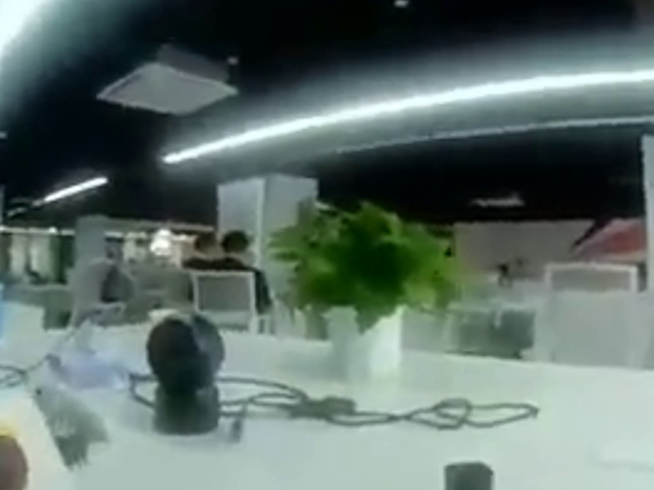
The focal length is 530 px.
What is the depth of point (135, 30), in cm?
291.5
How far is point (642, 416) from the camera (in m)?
0.62
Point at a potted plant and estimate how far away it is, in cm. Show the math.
Location: (365, 263)
Endpoints: (315, 314), (433, 231)
Span in pixels = sqrt((433 - 315)^2 + (314 - 231)^2) = 144 px
Actual span: about 24.9 cm
Distance from the camera = focal length * actual span / span in pixels = 530 * 24.9 / 144 = 91.6 cm
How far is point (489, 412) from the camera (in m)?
0.68
